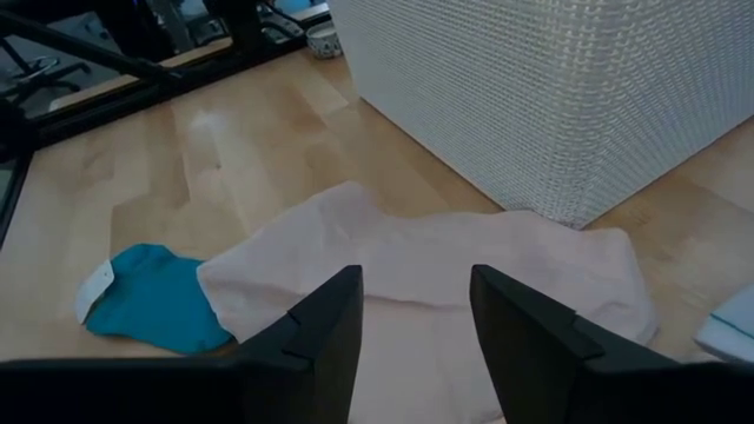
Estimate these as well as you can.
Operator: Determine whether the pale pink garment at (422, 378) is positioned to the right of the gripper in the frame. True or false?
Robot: True.
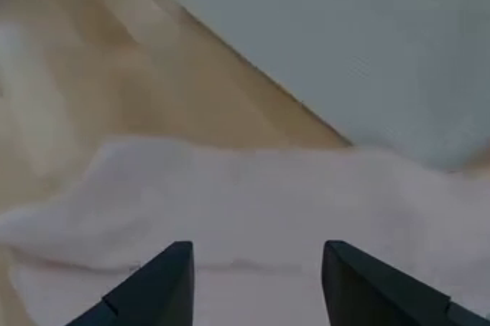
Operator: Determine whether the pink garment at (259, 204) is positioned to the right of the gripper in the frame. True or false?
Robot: True.
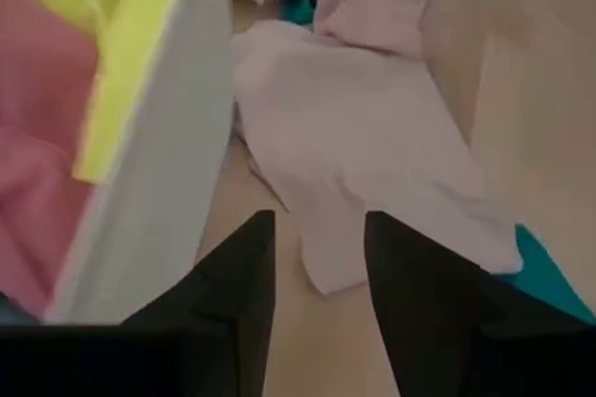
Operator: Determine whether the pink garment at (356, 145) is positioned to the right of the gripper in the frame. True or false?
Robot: True.
